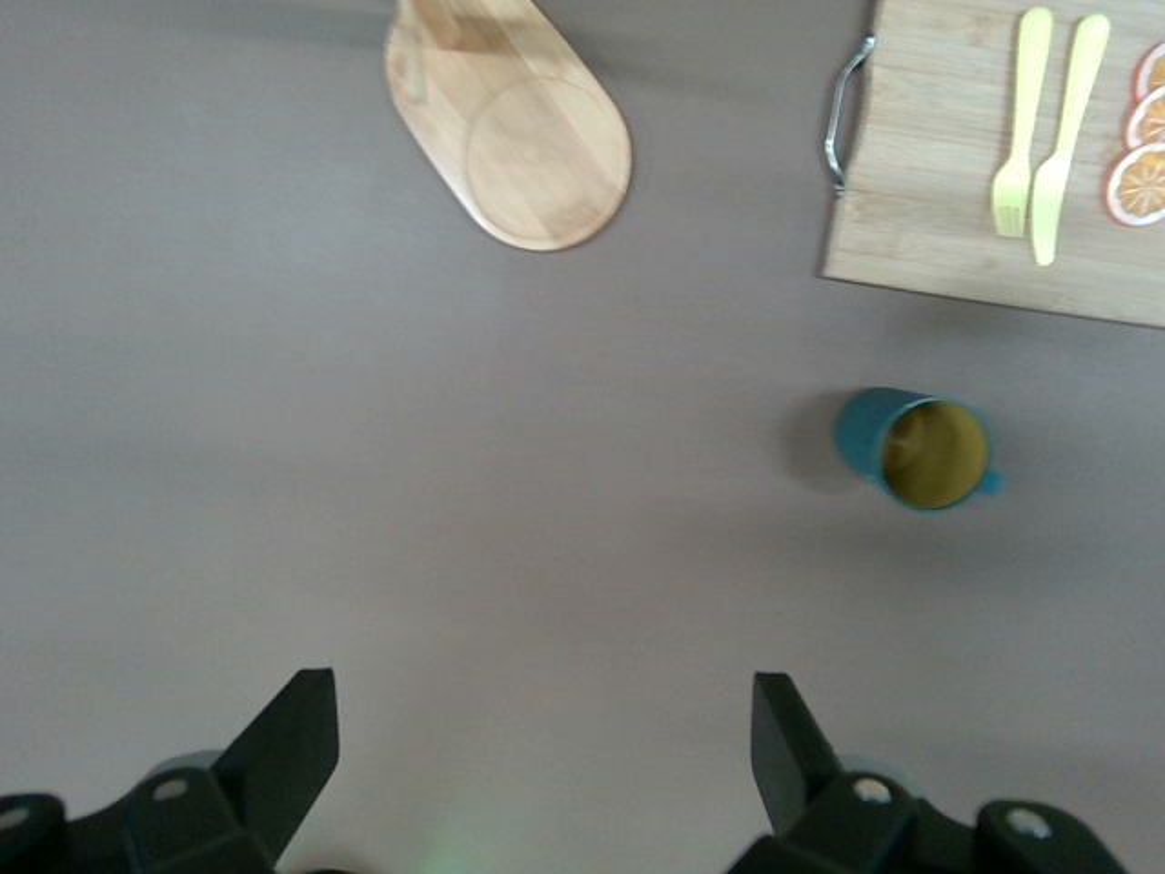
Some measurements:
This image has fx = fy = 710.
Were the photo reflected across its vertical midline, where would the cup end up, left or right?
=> Left
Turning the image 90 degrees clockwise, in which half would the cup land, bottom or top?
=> Bottom
